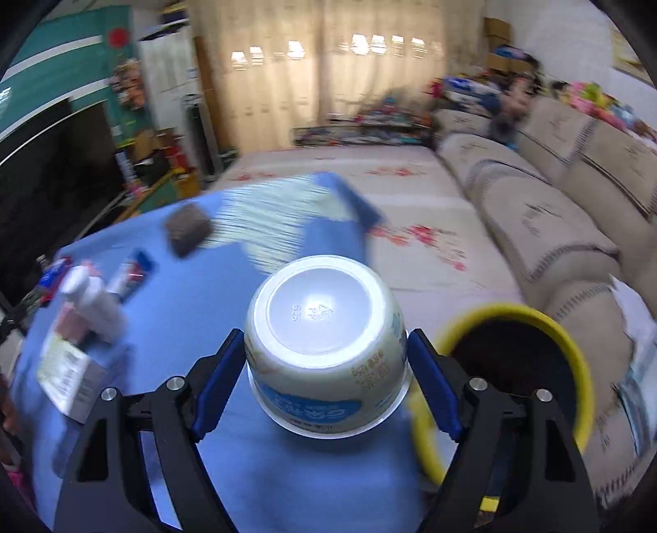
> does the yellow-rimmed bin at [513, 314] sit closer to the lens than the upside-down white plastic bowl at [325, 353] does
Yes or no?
no
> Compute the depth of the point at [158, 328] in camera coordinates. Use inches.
roughly 8.4 inches
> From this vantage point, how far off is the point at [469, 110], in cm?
roughly 147.9 centimetres
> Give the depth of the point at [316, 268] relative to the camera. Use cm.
roughly 11.9 centimetres
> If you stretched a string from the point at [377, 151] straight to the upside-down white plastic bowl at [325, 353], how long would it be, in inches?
roughly 86.5 inches
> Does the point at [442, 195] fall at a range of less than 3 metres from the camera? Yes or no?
yes
